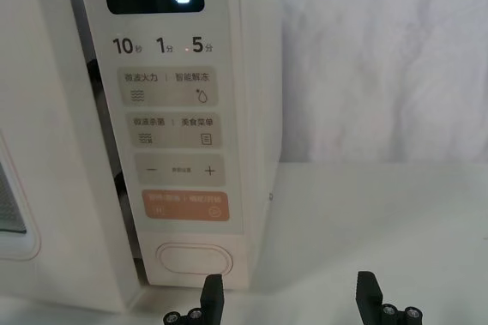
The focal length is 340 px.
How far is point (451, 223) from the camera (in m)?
0.352
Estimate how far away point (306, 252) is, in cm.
31.3
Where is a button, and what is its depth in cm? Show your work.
Position in the image: (195, 259)
Endpoints: (157, 257), (232, 260)
Span in the image = sqrt((232 - 157)**2 + (260 - 257)**2) = 75 px
Real span ~ 5.6 cm
Distance = focal length * real span / span in the image = 340 * 5.6 / 75 = 25.4 cm
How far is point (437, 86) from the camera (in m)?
0.509
